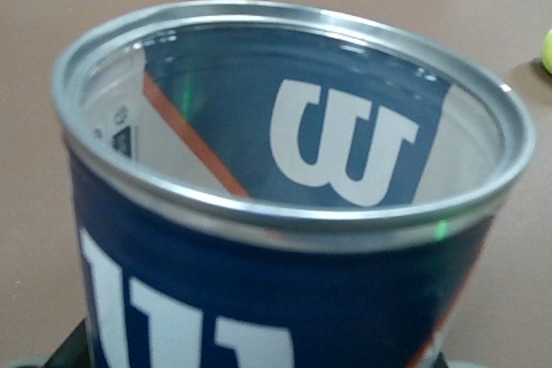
sideways move needed to align with the blue Wilson ball can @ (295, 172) (cm)? Answer in JSON. Positive means right. Answer: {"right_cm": 1.1}
For the gripper to line up with the blue Wilson ball can, what vertical move in the gripper's frame is needed (cm)? Answer in JSON. Positive means up. Answer: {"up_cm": 5.5}
